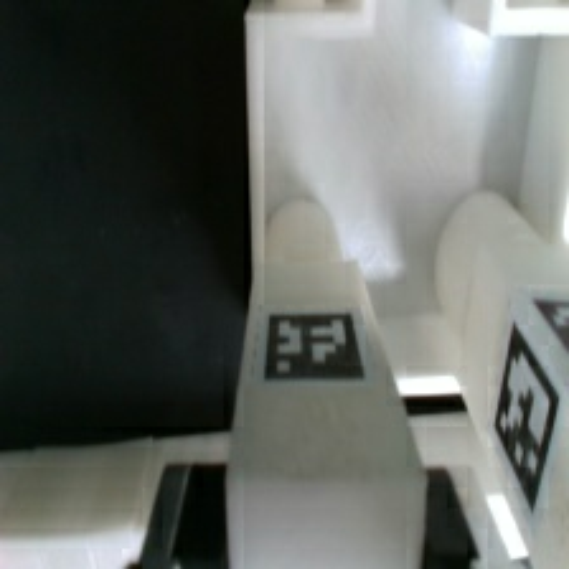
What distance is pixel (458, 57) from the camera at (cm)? About 14.0 cm
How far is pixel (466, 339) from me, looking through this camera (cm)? About 14.0 cm
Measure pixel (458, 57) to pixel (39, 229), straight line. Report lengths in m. About 0.154 m
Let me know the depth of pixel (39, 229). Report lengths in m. About 0.148 m
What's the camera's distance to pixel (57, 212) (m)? About 0.146 m
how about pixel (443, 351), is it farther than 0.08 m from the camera Yes
